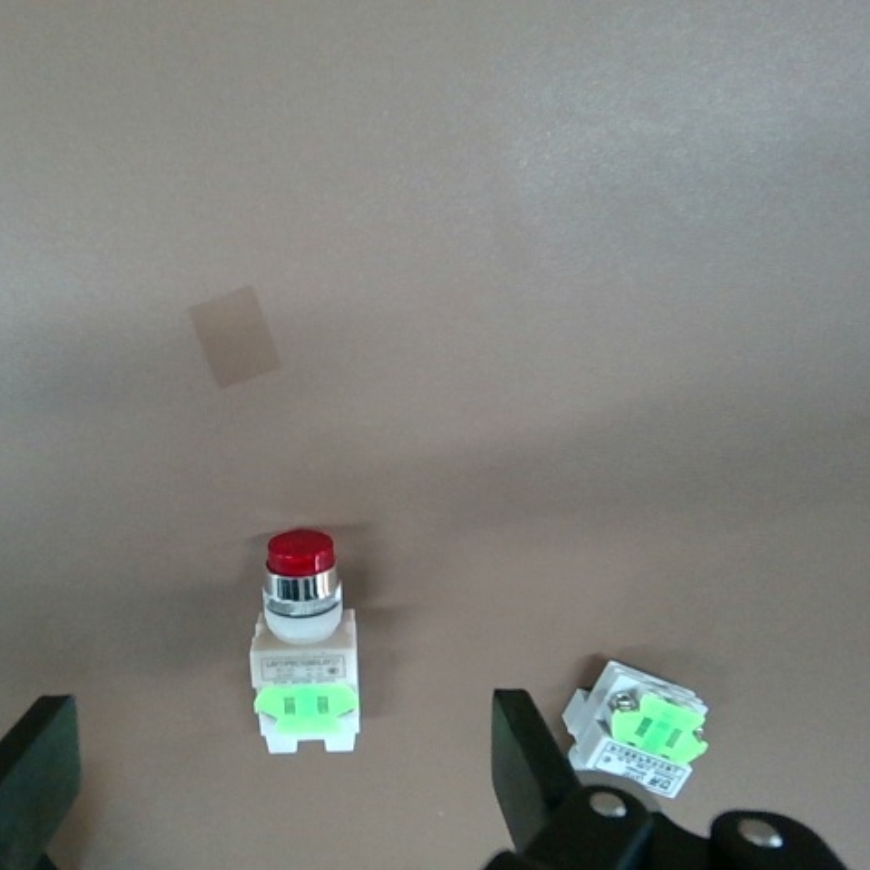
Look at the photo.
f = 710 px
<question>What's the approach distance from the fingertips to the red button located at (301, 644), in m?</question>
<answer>0.078</answer>
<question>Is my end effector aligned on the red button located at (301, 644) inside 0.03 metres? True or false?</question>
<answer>true</answer>
